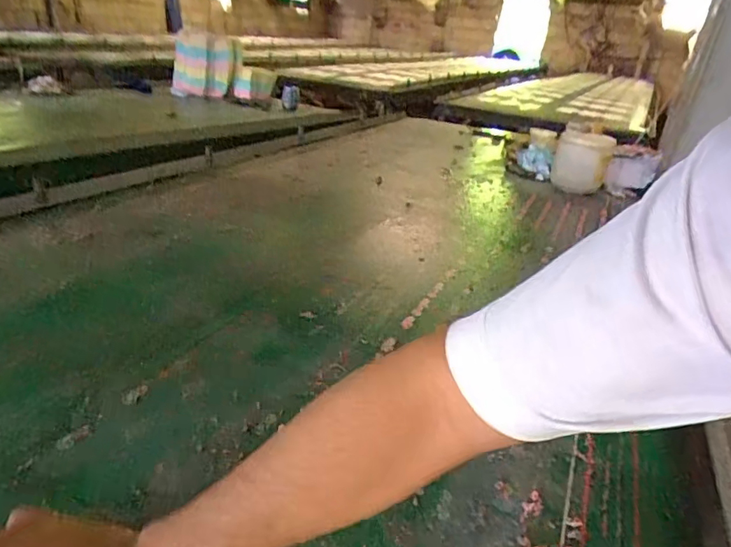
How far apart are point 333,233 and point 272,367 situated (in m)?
0.458

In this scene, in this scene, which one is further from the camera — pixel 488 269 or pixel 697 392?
pixel 488 269

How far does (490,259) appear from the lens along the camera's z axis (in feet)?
3.333

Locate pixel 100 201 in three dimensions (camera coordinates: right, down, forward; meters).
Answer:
(-0.542, -0.147, 1.020)

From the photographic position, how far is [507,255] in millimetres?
1042

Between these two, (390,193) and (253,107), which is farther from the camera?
(253,107)

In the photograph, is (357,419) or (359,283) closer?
(357,419)

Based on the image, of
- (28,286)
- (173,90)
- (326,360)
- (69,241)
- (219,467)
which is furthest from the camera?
(173,90)

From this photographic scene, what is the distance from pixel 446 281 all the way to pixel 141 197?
0.677m

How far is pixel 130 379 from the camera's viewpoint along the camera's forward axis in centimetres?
58.7

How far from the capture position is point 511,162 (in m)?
1.806

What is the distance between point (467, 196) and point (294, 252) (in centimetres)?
59.6

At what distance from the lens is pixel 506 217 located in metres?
1.287

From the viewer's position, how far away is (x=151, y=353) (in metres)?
0.625

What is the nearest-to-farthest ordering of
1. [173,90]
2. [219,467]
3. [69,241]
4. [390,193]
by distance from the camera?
[219,467]
[69,241]
[390,193]
[173,90]

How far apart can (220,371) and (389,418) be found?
35.4cm

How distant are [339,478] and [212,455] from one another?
237 mm

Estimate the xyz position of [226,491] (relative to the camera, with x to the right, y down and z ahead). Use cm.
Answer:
(-9.6, 15.0, 34.3)

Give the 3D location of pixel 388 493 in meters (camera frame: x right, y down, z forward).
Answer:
(0.015, 0.142, 0.321)

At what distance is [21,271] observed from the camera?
2.593 feet

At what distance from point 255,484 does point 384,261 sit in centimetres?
65.0

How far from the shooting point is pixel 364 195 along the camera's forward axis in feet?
4.287

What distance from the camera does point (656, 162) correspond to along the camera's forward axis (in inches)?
65.21
